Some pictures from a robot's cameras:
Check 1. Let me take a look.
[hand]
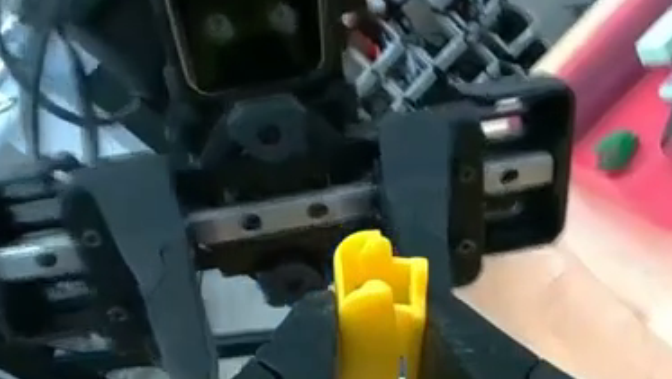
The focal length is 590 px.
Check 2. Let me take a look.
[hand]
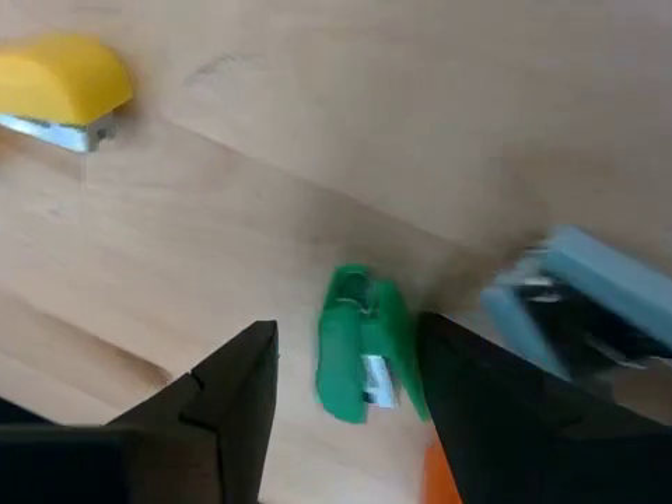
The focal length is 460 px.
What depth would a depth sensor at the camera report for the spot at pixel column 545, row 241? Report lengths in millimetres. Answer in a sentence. The distance between the lens and the spot at pixel column 545, row 241 is 90 millimeters.
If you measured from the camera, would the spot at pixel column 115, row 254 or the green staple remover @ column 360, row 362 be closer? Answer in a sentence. Between the spot at pixel column 115, row 254 and the green staple remover @ column 360, row 362, the one that comes first in depth is the green staple remover @ column 360, row 362.
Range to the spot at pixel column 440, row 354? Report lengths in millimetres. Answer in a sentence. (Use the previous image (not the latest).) The spot at pixel column 440, row 354 is at a depth of 81 millimeters.
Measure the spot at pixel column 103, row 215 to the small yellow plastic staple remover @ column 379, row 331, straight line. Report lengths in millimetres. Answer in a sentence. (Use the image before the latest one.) The distance from the spot at pixel column 103, row 215 to the small yellow plastic staple remover @ column 379, row 331 is 89 millimeters.
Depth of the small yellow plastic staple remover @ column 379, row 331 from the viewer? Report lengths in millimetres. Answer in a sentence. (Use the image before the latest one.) Along the camera's viewing axis, the small yellow plastic staple remover @ column 379, row 331 is 91 millimeters out.
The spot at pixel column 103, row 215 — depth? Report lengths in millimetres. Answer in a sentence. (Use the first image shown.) The distance from the camera to the spot at pixel column 103, row 215 is 148 millimeters.
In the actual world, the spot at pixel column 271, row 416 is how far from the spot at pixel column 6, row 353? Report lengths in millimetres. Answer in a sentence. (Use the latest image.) The Euclidean distance from the spot at pixel column 271, row 416 to the spot at pixel column 6, row 353 measures 158 millimeters.
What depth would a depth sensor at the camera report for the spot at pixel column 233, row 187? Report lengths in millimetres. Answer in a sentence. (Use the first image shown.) From the lens, the spot at pixel column 233, row 187 is about 178 millimeters away.
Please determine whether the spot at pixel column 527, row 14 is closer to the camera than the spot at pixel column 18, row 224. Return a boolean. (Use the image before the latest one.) false
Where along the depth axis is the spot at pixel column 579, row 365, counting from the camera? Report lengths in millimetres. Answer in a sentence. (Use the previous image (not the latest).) From the lens, the spot at pixel column 579, row 365 is about 391 millimeters away.
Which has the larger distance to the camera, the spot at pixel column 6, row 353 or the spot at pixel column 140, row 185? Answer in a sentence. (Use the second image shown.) Measured from the camera, the farther of the spot at pixel column 6, row 353 and the spot at pixel column 140, row 185 is the spot at pixel column 6, row 353.
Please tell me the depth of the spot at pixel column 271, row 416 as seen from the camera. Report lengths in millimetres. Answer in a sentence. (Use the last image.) The image puts the spot at pixel column 271, row 416 at a depth of 92 millimeters.
